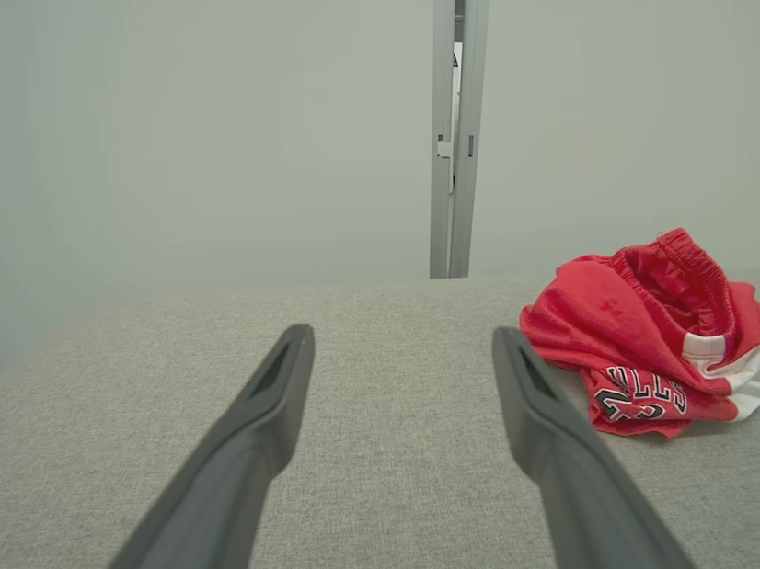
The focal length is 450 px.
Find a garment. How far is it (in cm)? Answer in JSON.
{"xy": [640, 318], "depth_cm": 29.9}
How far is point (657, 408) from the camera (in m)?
0.28
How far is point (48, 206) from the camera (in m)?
0.76
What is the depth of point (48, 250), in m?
0.80
